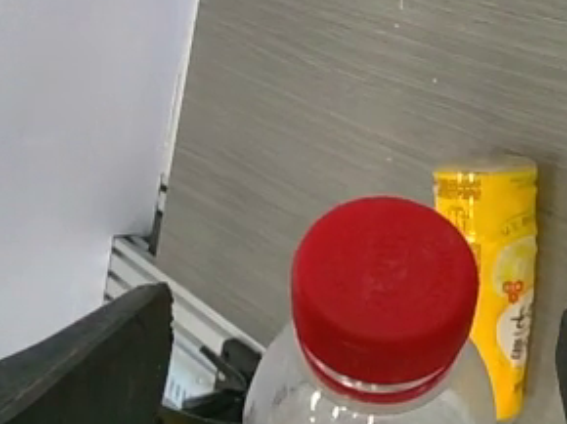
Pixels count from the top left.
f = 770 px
If you cropped inward from the left edge of this photo, which would be cut off first, the yellow bottle @ (x=485, y=198) or the red cap @ (x=386, y=282)? Answer in JSON.
Answer:
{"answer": "the red cap"}
Which would a lidar pulse from the camera bounce back from sooner: the red cap @ (x=386, y=282) or the yellow bottle @ (x=485, y=198)? Answer in JSON.
Answer:
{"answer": "the red cap"}
If a ripple spread out evenly in all directions from the camera, which object would it pass second, the yellow bottle @ (x=485, y=198) or the red cap @ (x=386, y=282)? Answer in JSON.
Answer:
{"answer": "the yellow bottle"}
If you subtract the horizontal image position of the red cap @ (x=386, y=282) from that of the yellow bottle @ (x=485, y=198), measured from the left edge, is the result positive? Answer in JSON.
Answer:
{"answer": "yes"}
